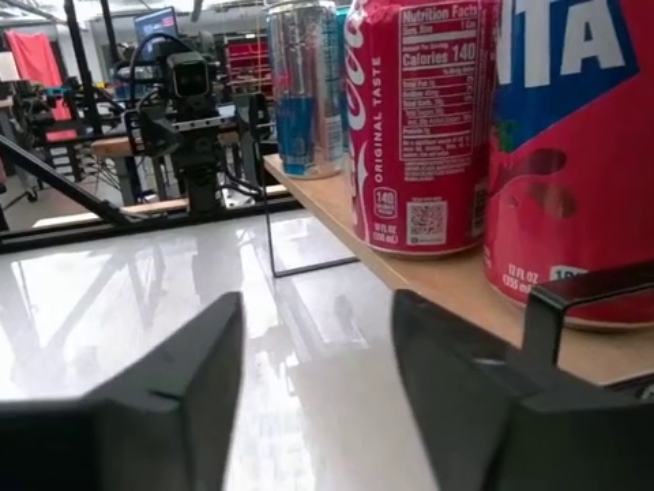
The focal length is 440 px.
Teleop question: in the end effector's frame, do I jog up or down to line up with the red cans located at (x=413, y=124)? The gripper should go up.
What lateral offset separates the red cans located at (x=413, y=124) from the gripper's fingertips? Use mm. Should be 49 mm right.
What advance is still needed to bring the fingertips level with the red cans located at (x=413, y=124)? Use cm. I'd say 10.4 cm.
